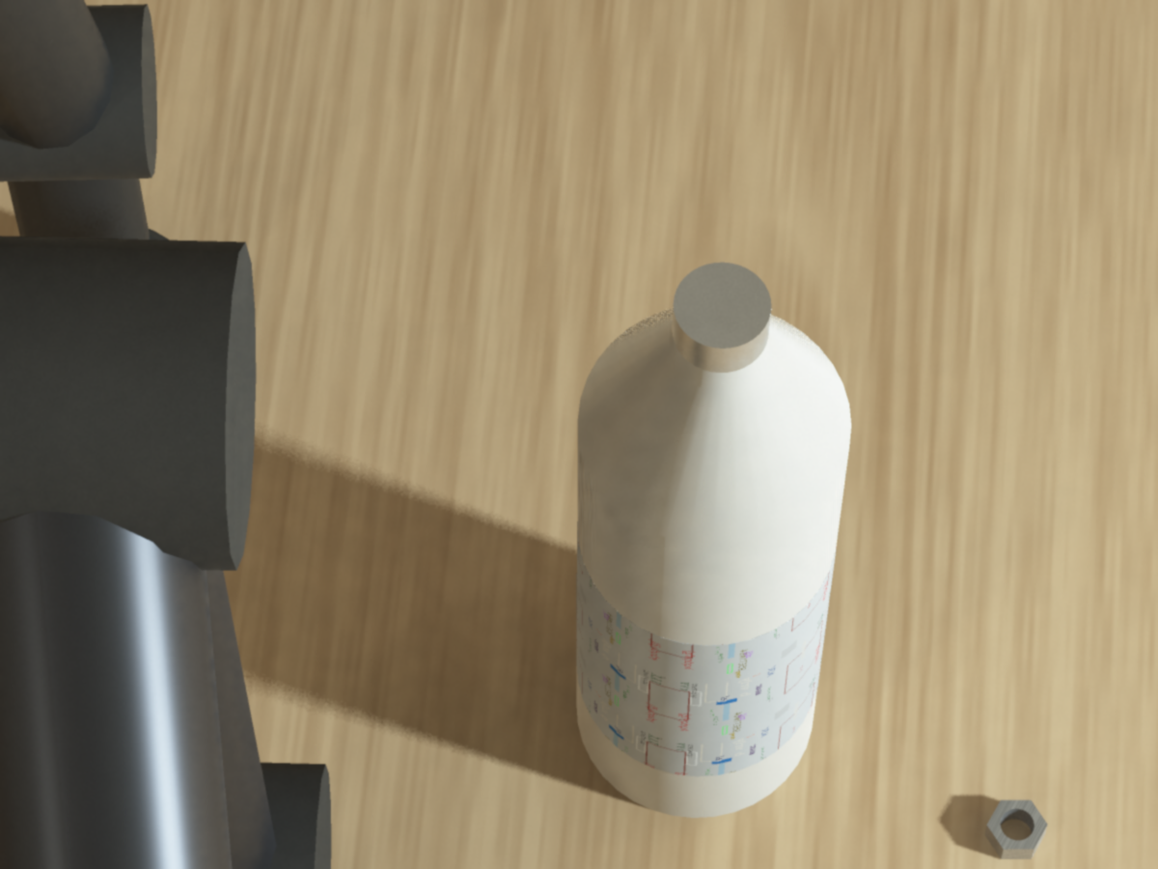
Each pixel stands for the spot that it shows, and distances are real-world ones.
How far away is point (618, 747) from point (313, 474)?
17.8 cm

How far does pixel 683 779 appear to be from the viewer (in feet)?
4.926

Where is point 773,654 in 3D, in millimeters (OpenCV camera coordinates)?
(66, 74, 1416)

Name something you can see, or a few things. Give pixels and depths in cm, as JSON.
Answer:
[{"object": "bottle", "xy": [705, 546], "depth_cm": 132.7}]

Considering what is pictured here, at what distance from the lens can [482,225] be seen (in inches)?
64.80

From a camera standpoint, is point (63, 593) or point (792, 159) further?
point (792, 159)

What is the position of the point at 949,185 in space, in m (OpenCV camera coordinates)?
(0.146, -0.098, 1.655)

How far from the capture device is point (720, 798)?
4.981 feet

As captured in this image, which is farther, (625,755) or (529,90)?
(529,90)

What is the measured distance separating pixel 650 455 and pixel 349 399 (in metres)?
0.318

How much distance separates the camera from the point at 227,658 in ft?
3.778

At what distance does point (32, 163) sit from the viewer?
143.7 centimetres

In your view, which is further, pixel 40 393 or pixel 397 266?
pixel 397 266

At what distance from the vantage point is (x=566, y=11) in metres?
1.691

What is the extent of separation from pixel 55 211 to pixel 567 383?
0.232m

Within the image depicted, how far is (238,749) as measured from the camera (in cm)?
120.4

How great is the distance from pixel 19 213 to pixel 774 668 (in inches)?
12.59

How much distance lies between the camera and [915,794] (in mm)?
1538
